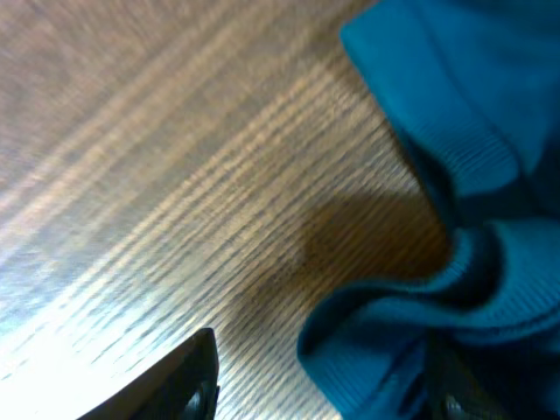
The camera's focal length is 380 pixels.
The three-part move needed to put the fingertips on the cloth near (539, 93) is 0.06 metres right, 0.06 metres up and 0.04 metres forward.
